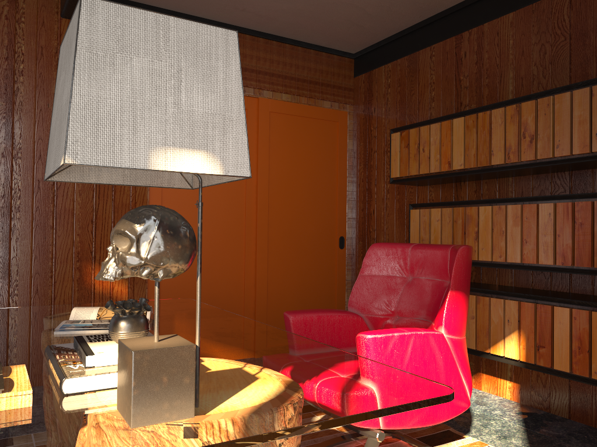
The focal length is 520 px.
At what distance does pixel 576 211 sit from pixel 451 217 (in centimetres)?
78

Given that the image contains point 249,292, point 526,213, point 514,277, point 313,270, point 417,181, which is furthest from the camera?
point 313,270

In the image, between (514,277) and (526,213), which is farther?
(514,277)

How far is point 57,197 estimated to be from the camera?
3312mm

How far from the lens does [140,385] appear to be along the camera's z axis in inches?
37.0

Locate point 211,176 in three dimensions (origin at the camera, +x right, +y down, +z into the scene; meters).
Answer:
(-0.19, -0.10, 1.11)

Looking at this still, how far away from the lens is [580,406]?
2.76m

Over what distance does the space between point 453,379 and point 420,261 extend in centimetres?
58

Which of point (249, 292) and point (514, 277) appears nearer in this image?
point (514, 277)

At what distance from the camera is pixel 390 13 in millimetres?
3699

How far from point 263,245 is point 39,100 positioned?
6.08 feet

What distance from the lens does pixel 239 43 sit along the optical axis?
399 cm

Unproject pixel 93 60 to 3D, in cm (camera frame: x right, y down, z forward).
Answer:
(-32, -26, 82)

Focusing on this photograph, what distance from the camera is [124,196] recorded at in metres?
3.53

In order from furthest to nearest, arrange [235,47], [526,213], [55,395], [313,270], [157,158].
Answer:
[313,270], [526,213], [55,395], [235,47], [157,158]

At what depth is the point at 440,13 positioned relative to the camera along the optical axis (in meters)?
3.66

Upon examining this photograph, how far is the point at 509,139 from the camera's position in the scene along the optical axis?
2.81 metres

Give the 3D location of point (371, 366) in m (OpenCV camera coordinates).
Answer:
(0.20, 0.39, 1.40)

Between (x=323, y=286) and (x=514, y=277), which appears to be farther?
(x=323, y=286)

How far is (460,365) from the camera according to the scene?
1.95m

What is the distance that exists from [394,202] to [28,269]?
8.58ft

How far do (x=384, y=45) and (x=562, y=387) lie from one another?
111 inches

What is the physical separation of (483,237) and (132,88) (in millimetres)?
2493
